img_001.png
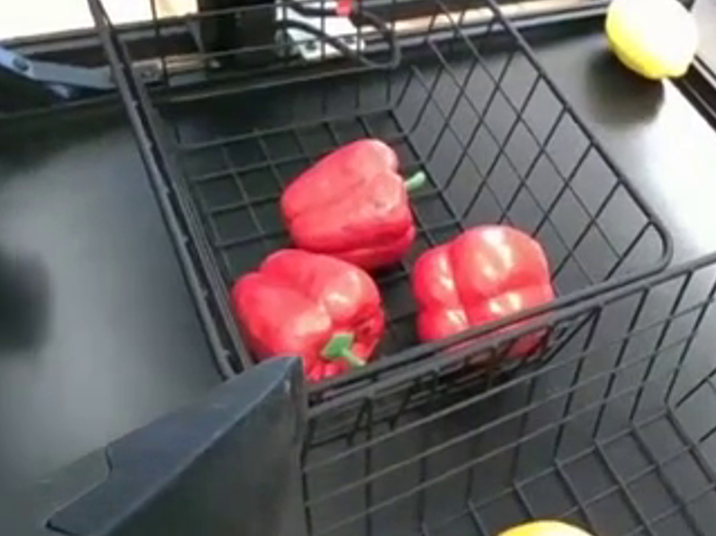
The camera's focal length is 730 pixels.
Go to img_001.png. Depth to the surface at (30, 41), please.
56.1 centimeters
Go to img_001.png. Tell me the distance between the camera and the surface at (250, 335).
39.2 centimeters
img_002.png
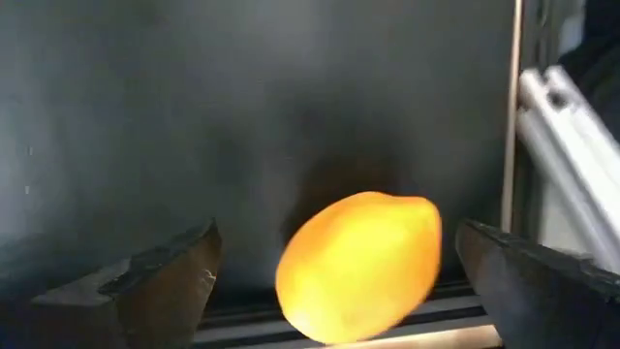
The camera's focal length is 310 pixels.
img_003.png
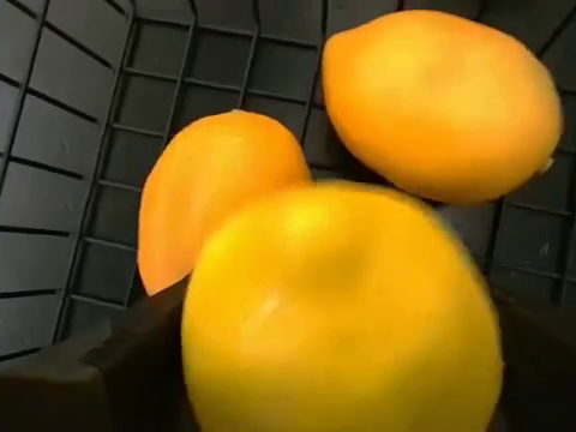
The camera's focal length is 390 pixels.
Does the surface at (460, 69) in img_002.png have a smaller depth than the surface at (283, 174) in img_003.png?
nope
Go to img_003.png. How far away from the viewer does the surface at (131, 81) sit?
17.0 centimeters
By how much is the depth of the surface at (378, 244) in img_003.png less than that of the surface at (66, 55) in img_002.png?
7.4 centimeters
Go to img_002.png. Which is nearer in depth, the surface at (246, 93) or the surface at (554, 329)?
the surface at (554, 329)
